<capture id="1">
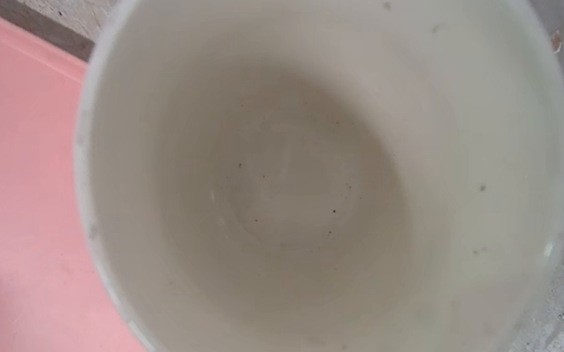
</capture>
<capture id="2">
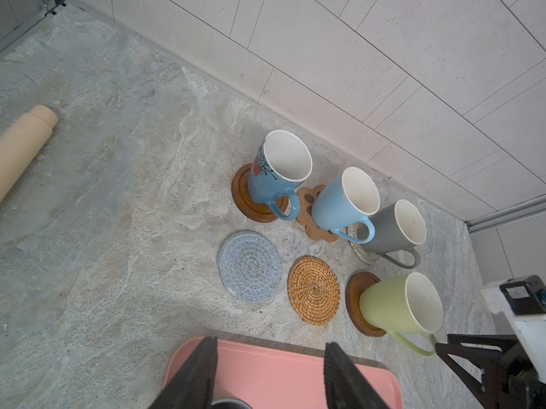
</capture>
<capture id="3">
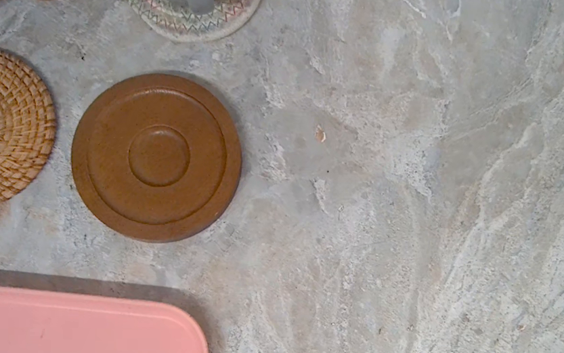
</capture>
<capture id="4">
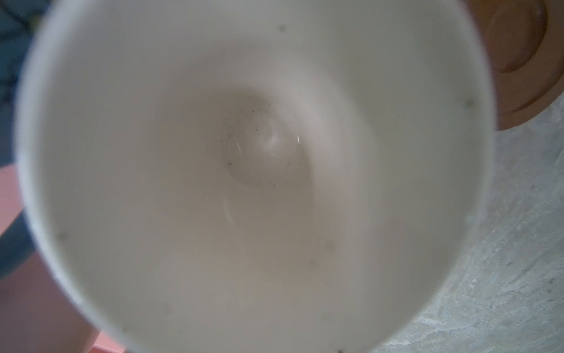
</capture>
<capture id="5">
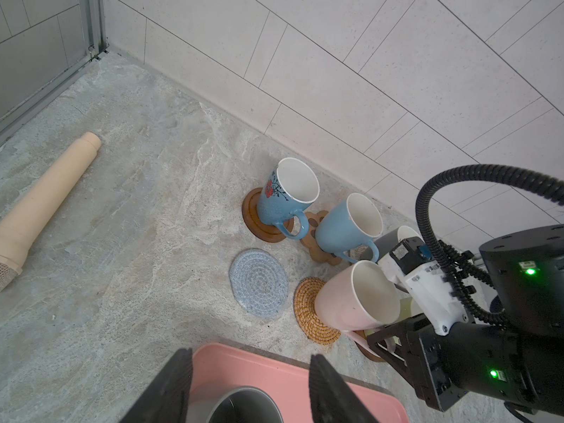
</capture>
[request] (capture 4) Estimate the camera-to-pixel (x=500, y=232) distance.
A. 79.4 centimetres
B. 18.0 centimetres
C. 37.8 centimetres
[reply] B
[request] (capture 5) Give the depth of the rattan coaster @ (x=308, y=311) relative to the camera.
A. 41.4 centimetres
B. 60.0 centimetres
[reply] A
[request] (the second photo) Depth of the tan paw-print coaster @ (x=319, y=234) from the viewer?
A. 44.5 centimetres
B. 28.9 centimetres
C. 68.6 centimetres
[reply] A
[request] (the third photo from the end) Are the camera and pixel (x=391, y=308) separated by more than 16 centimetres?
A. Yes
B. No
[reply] A
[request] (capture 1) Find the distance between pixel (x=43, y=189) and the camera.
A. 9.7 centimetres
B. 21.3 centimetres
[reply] B
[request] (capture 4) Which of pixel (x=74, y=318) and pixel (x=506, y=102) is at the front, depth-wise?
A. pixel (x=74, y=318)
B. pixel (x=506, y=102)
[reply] A
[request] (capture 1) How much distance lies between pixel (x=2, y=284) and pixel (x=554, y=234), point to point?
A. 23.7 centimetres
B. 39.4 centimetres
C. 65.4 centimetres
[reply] A
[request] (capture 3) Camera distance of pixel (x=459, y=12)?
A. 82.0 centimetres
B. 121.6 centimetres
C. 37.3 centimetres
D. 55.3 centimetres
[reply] C
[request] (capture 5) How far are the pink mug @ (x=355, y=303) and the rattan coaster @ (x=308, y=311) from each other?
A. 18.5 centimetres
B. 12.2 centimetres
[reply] B
